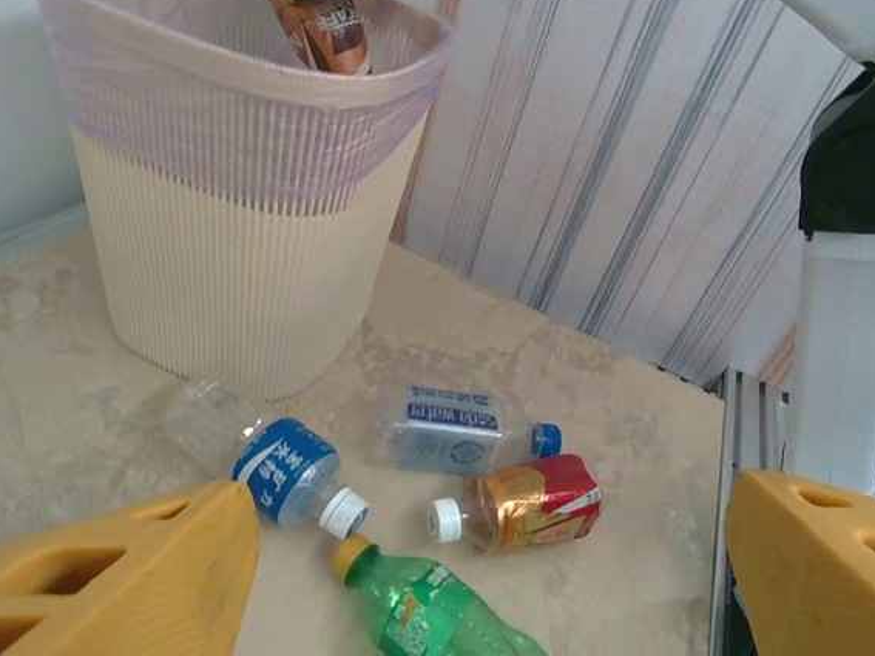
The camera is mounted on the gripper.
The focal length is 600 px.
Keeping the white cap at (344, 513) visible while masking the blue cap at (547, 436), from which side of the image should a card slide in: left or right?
right
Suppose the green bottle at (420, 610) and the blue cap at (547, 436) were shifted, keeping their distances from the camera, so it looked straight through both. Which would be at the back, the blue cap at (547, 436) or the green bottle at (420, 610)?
the blue cap
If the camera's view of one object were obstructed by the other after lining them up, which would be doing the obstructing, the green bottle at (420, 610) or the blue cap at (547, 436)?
the green bottle
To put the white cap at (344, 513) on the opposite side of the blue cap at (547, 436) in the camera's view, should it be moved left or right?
right
